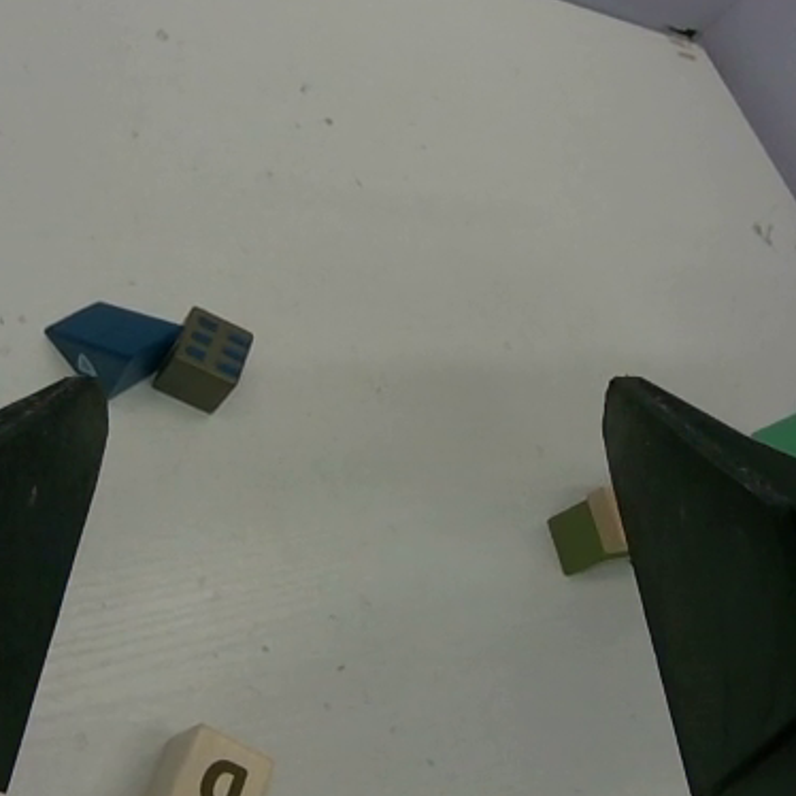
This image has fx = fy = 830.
When the gripper slides sideways to push the tan letter cube at (201, 769), which side of the gripper trails, right or left, from the camera's view?
right
If the tan letter cube at (201, 769) were removed, would the number of items to the left of the gripper, from the camera's view, go down?
yes
